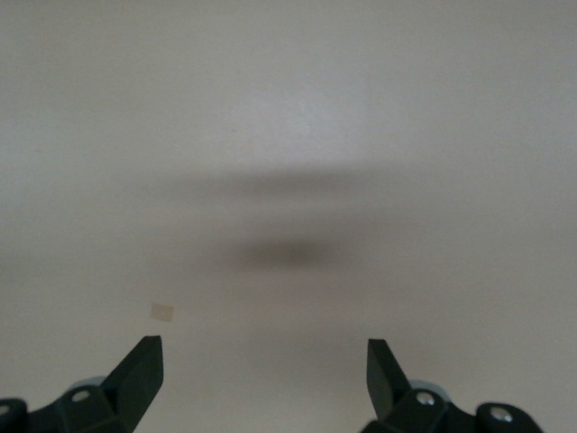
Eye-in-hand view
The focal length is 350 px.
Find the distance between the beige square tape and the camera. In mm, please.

Depth: 465mm.

